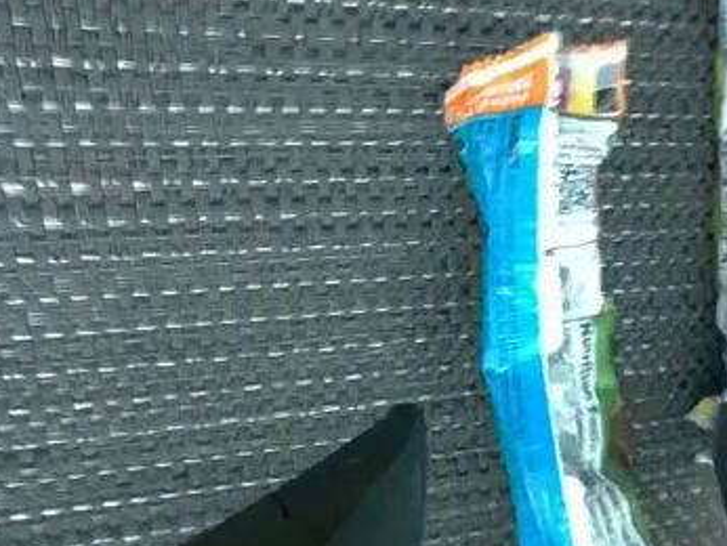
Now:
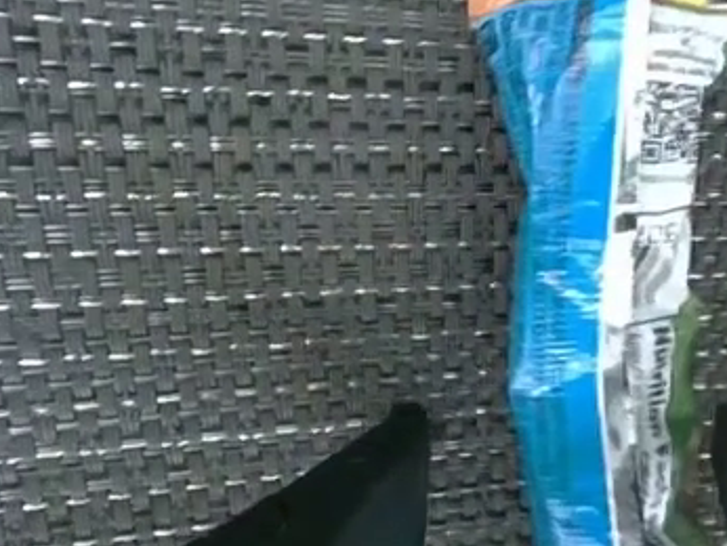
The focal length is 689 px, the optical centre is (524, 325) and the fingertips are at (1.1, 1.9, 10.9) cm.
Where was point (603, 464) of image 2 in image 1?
[550, 420]
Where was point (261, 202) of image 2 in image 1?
[312, 252]
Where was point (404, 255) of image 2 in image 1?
[409, 283]
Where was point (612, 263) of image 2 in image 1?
[544, 280]
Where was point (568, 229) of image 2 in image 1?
[514, 259]
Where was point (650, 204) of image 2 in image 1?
[567, 241]
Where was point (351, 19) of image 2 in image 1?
[368, 130]
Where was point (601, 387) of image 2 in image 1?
[546, 366]
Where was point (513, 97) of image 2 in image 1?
[476, 176]
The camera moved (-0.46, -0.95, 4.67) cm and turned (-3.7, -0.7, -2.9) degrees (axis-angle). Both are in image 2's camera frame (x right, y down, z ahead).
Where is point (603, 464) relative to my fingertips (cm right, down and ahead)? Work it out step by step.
In image 1: (550, 420)
Lens distortion: small
Corrected for the turn = (550, 420) rotated by (3.7, 0.7, 2.9) degrees = (555, 376)
Disparity in y = 376 − 464 = -88 px
Pixels from centre = 376 − 325 = 51 px
Depth = (focal length × move down − pixels from centre × move ahead) ÷ disparity = (689 × (-0.95) − 51 × 4.67) ÷ (-88) = (-654.55 − 238.17) ÷ (-88) = -892.72 ÷ (-88) = 10.1 cm
Right of the camera = (x − centre x) × depth ÷ focal length = (603 − 524) × 10.1 ÷ 689 = 1.2 cm
Down from the camera = (y − centre y) × depth ÷ focal length = (464 − 325) × 10.1 ÷ 689 = 2.0 cm
Offset = (right, down, depth) − fingertips = (1.2, 2.0, 10.1) − (1.1, 1.9, 10.9) = (0.1, 0.1, -0.8) cm
Between the fingers? yes
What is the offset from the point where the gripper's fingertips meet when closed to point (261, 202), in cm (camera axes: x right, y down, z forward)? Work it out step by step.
In image 1: (312, 252)
Lens distortion: small
Corrected for the turn = (312, 252) rotated by (3.7, 0.7, 2.9) degrees = (324, 196)
Disparity in x = 324 − 261 = 63 px
Pixels from centre = 324 − 524 = -200 px
Depth = (focal length × move right − pixels from centre × move ahead) ÷ disparity = (689 × (-0.46) − (-200) × 4.67) ÷ 63 = (-316.94 − (-934)) ÷ 63 = 617.06 ÷ 63 = 9.8 cm
Right of the camera = (x − centre x) × depth ÷ focal length = (261 − 524) × 9.8 ÷ 689 = -3.7 cm
Down from the camera = (y − centre y) × depth ÷ focal length = (202 − 325) × 9.8 ÷ 689 = -1.7 cm
Offset = (right, down, depth) − fingertips = (-3.7, -1.7, 9.8) − (1.1, 1.9, 10.9) = (-4.8, -3.6, -1.1) cm
Between the fingers? no
